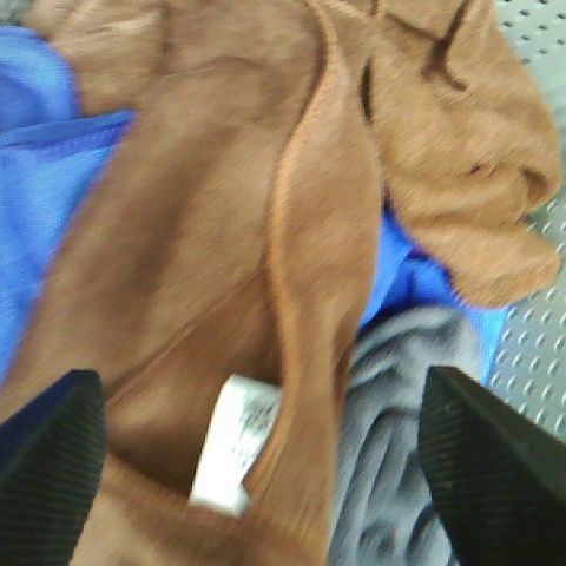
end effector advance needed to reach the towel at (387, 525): 0.06m
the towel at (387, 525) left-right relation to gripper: right
